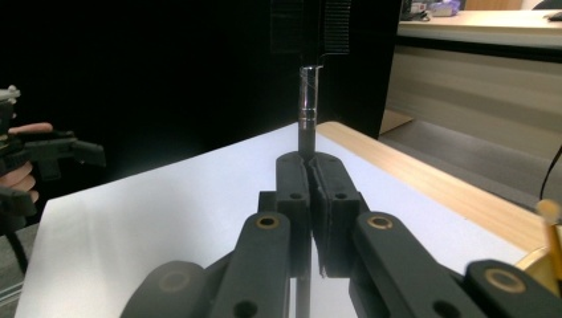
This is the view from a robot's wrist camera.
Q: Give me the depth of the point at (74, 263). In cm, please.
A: 35.4 cm
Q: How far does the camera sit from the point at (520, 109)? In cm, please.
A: 118.0 cm
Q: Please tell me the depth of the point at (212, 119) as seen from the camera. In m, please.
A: 0.975 m
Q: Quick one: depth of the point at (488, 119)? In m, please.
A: 1.297 m
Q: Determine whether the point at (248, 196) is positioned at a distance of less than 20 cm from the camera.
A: no
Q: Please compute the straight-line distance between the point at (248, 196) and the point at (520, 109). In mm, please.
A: 1301 mm
